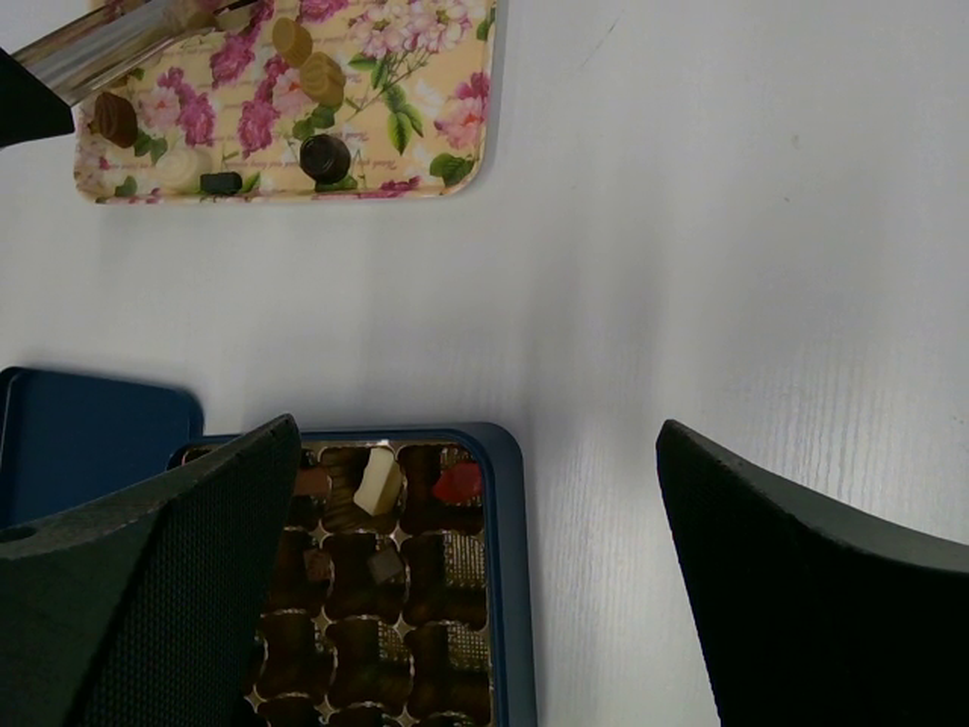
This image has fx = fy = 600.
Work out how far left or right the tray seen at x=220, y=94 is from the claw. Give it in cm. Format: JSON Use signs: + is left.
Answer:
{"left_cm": 17.0}
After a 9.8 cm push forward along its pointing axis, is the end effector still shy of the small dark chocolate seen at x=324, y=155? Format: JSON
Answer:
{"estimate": true}
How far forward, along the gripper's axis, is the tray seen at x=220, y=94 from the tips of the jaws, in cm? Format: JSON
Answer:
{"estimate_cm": 29.2}
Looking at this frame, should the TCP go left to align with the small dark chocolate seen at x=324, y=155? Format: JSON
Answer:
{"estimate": true}
